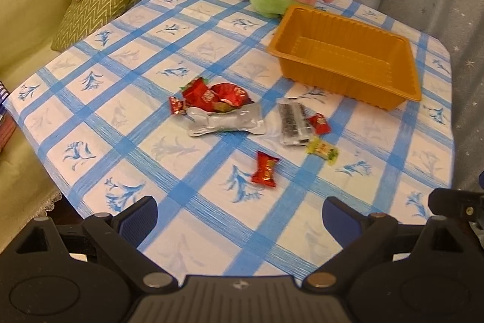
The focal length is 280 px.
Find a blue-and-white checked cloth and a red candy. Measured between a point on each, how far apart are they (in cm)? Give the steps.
Blue-and-white checked cloth: pixel (96, 119), depth: about 42.3 cm
Red candy: pixel (267, 162), depth: about 36.6 cm
Gap across the image: about 28.1 cm
Depth gap = 42.3 - 36.6 = 5.7 cm
Distance = sqrt(gap across the image^2 + depth gap^2) = sqrt(28.1^2 + 5.7^2) = 28.7 cm
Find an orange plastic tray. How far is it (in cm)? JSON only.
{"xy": [336, 53], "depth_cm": 55.8}
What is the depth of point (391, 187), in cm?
36.3
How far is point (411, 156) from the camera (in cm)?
40.0
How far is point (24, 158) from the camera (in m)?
0.785
